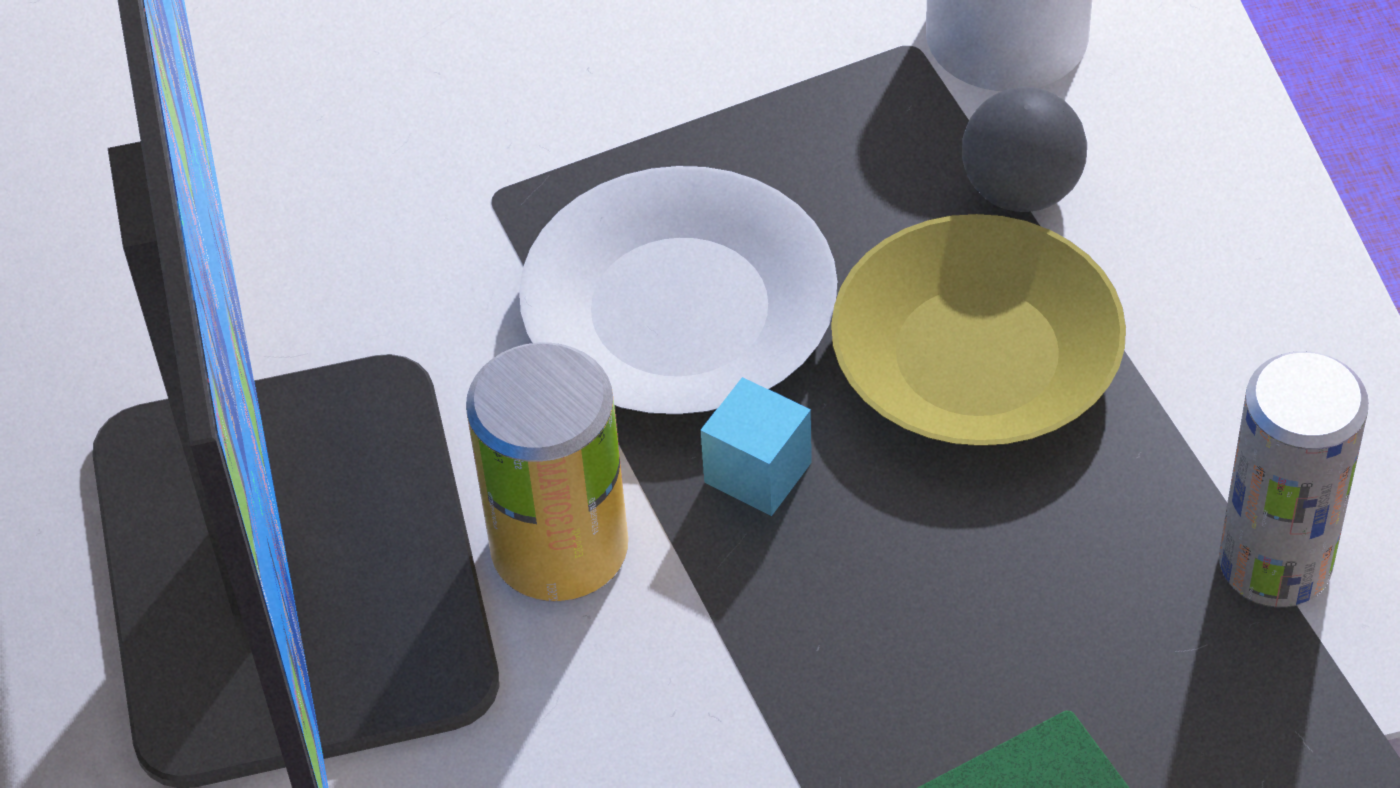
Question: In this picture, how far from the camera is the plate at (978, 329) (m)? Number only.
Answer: 1.53

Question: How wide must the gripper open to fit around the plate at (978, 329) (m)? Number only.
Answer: 0.14

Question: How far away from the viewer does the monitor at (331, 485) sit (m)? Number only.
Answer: 1.48

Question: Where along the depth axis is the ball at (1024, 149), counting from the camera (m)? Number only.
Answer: 1.53

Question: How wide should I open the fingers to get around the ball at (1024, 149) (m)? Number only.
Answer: 0.06

